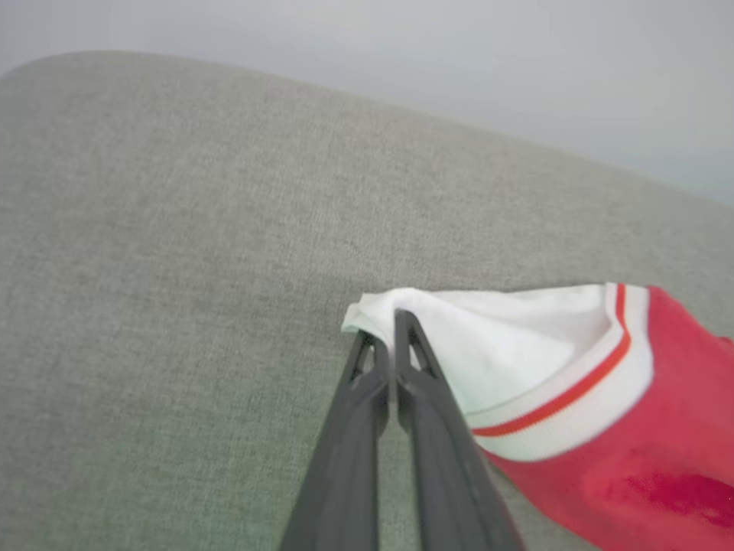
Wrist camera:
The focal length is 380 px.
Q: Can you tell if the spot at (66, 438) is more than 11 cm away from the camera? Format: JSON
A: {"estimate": true}
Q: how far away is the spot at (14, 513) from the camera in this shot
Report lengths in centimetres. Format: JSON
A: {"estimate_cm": 14.8}
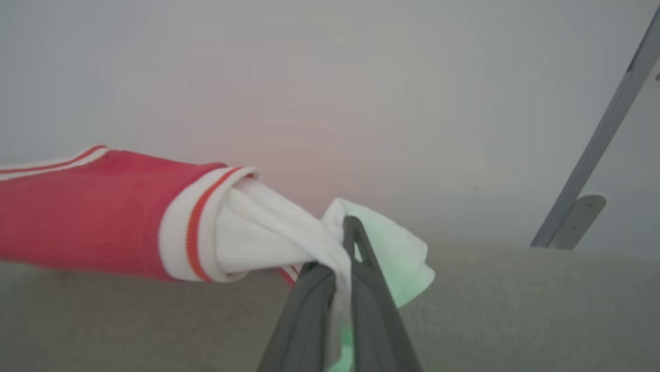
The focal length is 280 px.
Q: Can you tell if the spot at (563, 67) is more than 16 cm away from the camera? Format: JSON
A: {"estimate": true}
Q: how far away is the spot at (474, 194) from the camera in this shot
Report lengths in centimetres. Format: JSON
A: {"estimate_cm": 36.7}
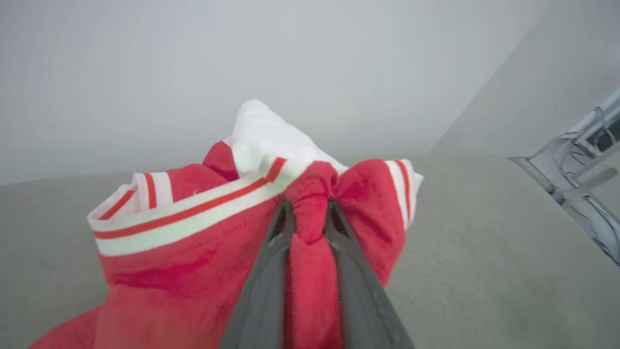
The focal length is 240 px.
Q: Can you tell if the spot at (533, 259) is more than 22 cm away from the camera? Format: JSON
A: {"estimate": true}
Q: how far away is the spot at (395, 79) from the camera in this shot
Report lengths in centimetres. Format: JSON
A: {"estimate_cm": 44.9}
